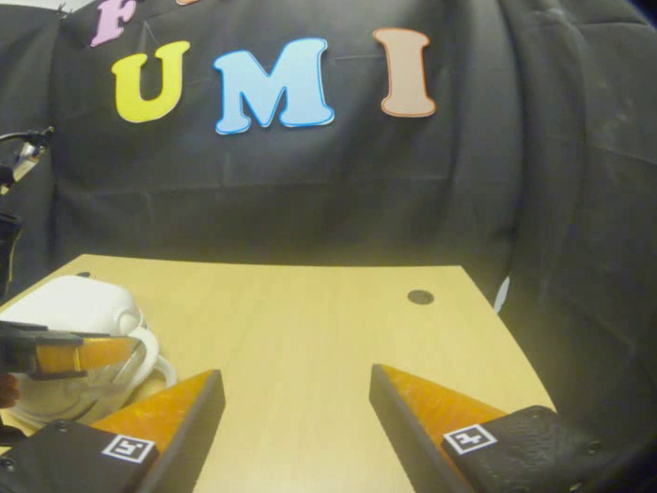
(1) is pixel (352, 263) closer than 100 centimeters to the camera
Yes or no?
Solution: Yes
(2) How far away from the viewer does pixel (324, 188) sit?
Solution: 79.4 centimeters
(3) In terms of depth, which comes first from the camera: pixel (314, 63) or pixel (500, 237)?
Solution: Pixel (314, 63)
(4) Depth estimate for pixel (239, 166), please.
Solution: 78.6 centimeters
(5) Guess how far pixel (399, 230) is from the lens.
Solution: 82.1 centimeters
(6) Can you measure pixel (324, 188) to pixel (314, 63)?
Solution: 40.2 centimeters
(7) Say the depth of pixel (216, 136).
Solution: 75.8 centimeters
